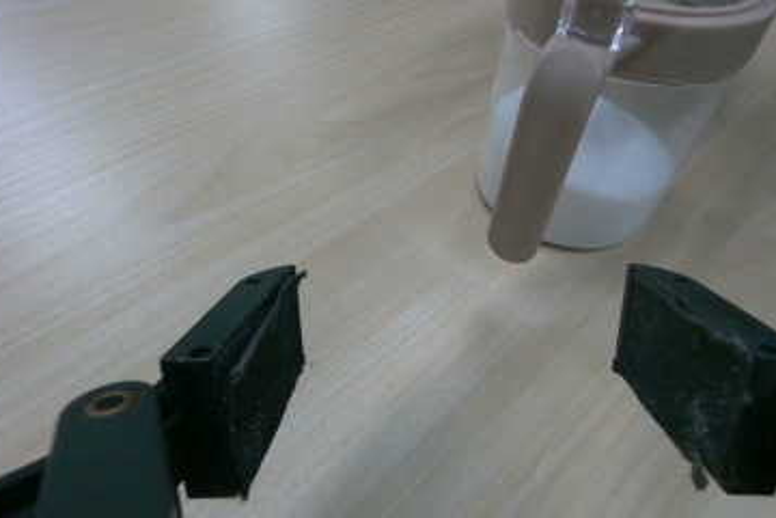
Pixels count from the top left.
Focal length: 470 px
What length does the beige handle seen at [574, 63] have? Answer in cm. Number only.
7
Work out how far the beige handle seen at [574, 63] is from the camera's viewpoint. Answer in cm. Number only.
11
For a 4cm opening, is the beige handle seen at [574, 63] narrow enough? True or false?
true
